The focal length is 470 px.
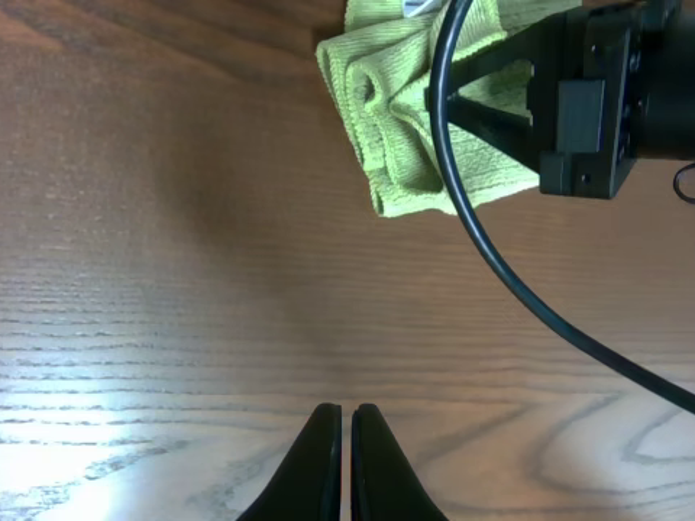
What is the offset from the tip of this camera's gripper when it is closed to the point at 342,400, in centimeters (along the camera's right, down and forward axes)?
(-0.1, 4.4, 16.8)

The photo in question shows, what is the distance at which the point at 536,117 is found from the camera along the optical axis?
19.6 centimetres

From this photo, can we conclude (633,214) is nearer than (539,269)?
No

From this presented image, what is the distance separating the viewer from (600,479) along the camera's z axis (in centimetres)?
34.3

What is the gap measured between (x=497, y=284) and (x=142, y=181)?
212 mm

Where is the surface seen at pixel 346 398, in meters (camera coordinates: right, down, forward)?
(-0.001, 0.078, 0.264)

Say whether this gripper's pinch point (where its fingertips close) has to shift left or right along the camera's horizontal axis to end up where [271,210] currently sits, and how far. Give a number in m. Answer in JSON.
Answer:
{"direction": "left", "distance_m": 0.037}

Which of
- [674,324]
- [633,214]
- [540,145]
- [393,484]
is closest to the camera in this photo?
[393,484]

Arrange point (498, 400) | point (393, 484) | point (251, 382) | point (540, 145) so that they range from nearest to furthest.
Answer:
point (393, 484) → point (540, 145) → point (251, 382) → point (498, 400)

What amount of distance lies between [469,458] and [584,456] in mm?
101

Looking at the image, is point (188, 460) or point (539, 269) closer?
point (188, 460)

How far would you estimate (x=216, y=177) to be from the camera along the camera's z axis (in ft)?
0.75

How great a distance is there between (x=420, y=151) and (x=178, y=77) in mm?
121

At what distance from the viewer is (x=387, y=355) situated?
271 mm

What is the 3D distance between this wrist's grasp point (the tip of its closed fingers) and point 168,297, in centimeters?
15.6

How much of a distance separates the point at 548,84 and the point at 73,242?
8.39 inches

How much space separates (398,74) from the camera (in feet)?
0.72

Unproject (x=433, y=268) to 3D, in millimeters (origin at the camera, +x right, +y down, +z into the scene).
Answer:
(51, 5, 279)

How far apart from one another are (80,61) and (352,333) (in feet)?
0.61

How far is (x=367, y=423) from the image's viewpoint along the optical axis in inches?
3.22

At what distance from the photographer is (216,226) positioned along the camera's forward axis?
23.2cm

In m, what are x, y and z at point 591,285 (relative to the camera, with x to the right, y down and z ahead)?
(0.170, 0.018, 0.327)

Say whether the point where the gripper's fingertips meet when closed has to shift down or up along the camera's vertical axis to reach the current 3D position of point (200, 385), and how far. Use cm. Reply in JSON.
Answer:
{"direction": "down", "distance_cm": 2.9}

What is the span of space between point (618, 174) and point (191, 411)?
0.712 feet

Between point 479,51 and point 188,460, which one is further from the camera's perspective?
point 188,460

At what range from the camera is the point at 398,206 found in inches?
9.69

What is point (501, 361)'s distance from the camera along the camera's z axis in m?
0.30
